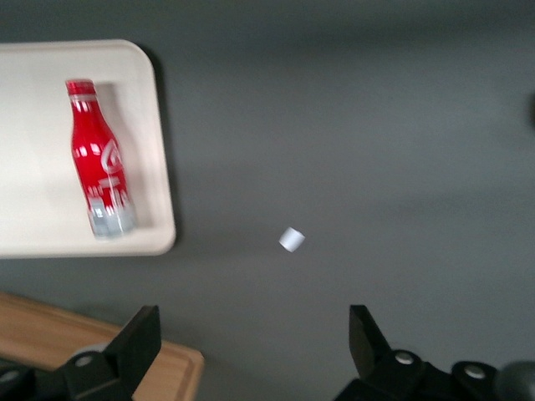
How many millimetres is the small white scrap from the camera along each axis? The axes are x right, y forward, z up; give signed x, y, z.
[29, 440, -51]

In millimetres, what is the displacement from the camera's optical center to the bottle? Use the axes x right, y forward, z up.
[-197, 358, 59]

